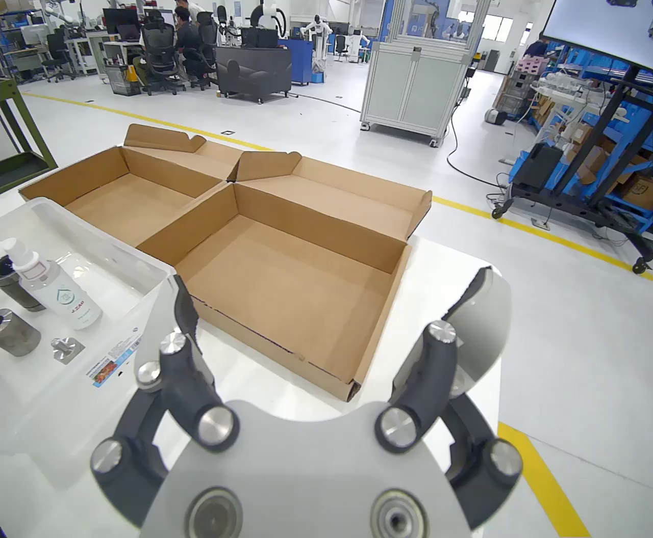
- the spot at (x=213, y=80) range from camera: 3.73 m
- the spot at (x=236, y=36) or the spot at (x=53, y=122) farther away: the spot at (x=236, y=36)
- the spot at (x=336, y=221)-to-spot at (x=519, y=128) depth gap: 2.87 m
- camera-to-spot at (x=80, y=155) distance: 1.86 m
